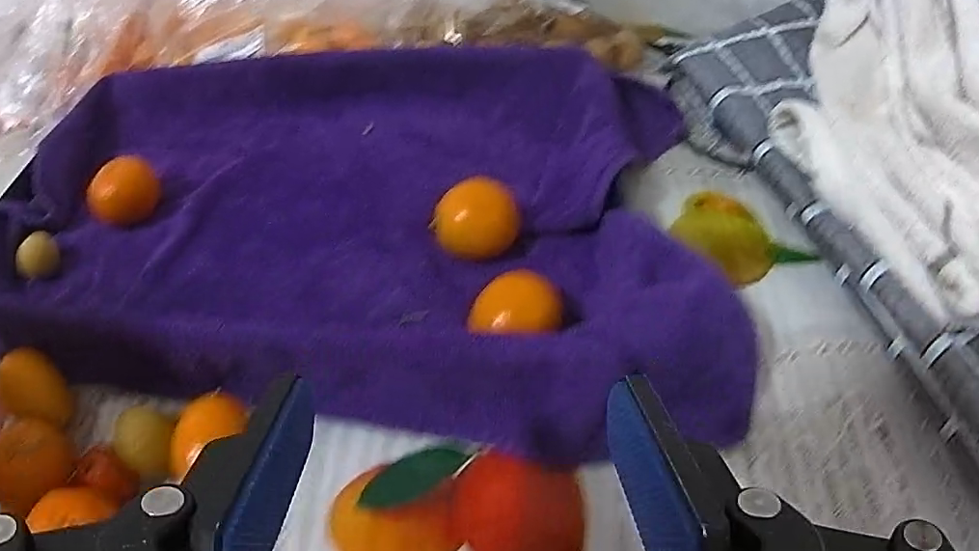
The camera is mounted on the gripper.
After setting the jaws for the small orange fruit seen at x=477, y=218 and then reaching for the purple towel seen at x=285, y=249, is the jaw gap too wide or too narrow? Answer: too narrow
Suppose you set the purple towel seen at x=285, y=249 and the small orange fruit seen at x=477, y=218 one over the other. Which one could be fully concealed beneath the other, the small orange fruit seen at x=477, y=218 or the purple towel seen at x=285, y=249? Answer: the small orange fruit
